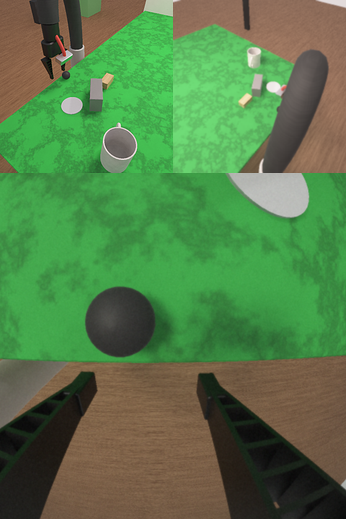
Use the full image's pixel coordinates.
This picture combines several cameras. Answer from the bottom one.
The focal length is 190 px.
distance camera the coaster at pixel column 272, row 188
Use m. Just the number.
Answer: 0.096
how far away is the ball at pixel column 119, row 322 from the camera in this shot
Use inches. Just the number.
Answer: 3.2
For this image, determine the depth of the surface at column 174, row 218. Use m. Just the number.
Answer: 0.104
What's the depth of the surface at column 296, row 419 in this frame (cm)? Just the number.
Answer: 115.1
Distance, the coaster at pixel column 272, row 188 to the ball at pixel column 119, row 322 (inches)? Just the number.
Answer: 6.0
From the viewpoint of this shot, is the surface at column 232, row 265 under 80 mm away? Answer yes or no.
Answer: no
